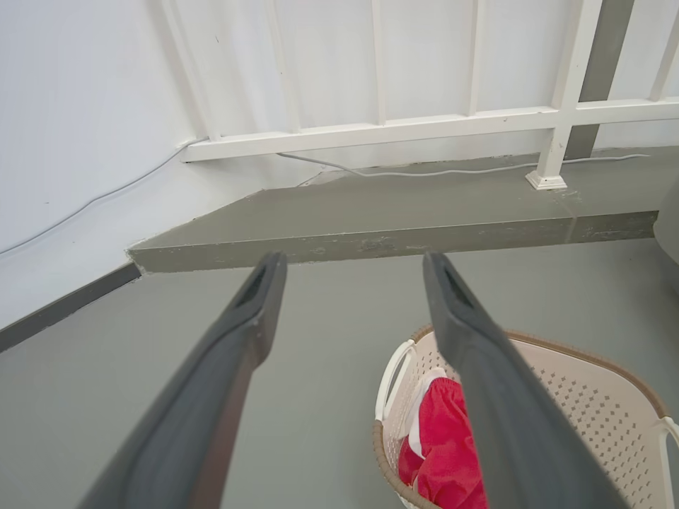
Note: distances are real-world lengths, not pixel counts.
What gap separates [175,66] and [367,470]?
31.37 inches

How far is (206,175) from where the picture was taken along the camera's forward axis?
0.85 metres

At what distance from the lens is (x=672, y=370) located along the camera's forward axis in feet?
1.66

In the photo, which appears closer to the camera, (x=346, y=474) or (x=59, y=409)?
(x=346, y=474)

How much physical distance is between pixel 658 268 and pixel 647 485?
488mm

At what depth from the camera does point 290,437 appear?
511 mm

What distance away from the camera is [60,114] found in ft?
2.01

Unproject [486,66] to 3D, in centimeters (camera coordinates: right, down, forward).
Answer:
(37.9, -48.6, 86.8)

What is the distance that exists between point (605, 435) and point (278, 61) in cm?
79.4

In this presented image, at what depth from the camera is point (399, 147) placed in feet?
3.32

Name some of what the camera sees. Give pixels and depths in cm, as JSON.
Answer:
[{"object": "white wall", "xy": [18, 127], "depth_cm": 58.5}, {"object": "laundry basket", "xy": [598, 389], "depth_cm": 40.8}]

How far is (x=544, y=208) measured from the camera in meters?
0.74

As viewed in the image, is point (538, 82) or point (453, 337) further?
point (538, 82)

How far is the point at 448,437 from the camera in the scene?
15.59 inches

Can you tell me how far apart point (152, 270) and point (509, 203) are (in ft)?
2.80

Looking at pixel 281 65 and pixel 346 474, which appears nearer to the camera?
pixel 346 474

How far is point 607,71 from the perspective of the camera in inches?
32.24

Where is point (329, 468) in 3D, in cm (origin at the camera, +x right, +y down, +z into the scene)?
(-1.3, 28.9, 47.3)
